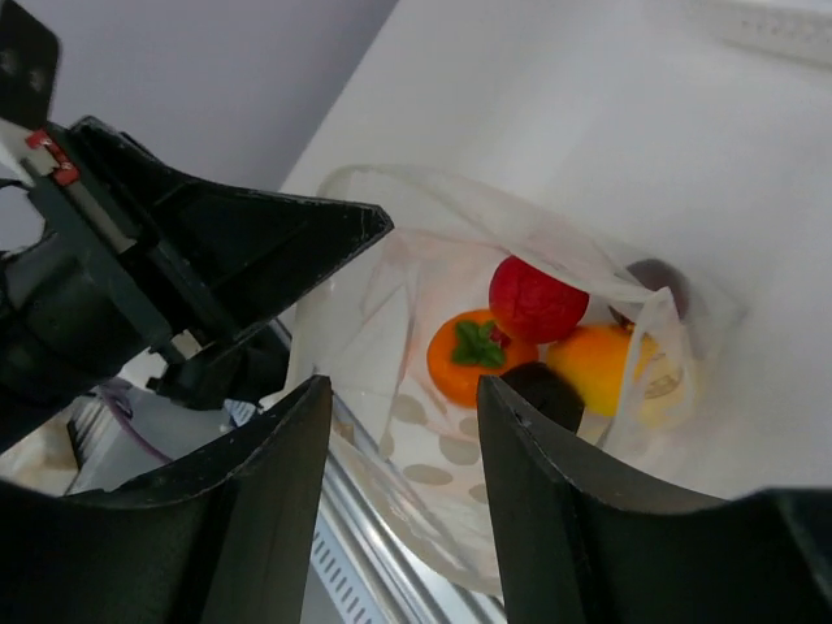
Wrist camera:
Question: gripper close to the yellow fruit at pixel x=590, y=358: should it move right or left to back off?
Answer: left

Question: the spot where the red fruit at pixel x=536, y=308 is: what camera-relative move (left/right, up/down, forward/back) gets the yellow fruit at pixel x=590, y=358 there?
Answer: left by 3.1 cm, then up by 3.2 cm, then forward by 1.6 cm

